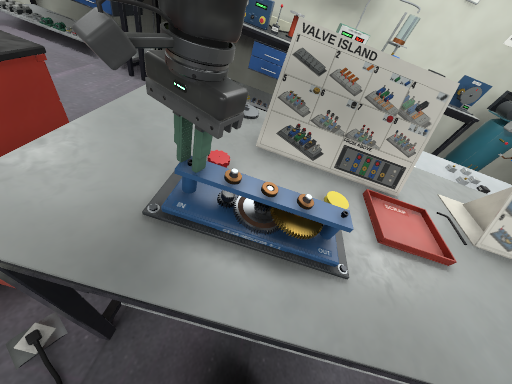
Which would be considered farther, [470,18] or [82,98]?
[470,18]

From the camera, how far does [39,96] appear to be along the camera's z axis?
64.2cm

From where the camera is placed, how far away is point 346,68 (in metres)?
0.479

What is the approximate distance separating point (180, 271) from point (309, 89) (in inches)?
19.01

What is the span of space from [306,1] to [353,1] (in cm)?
50.9

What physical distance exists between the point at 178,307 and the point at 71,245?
0.522 feet

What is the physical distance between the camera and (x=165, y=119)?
19.59 inches

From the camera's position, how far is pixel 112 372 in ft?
2.561

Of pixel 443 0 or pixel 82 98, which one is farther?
pixel 443 0

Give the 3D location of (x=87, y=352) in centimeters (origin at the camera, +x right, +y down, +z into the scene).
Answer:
(-67.4, 64.2, 79.7)

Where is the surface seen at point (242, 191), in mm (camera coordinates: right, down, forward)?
(-20, -1, 297)

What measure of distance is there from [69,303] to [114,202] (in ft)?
1.360

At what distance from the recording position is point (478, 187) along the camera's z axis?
1138mm

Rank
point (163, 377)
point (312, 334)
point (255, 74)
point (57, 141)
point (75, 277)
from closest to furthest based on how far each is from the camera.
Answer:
point (75, 277)
point (312, 334)
point (57, 141)
point (163, 377)
point (255, 74)

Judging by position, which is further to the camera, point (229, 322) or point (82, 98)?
point (82, 98)

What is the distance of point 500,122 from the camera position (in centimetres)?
233.2

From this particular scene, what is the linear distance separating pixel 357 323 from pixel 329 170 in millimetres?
357

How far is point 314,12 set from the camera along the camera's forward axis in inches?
90.84

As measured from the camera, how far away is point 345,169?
53.9cm

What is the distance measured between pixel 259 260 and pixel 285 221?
7.4 cm

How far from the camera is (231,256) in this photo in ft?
1.001

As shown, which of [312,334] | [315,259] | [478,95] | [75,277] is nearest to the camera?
[75,277]

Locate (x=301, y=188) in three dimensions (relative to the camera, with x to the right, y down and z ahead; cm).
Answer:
(10.6, -0.8, 46.6)
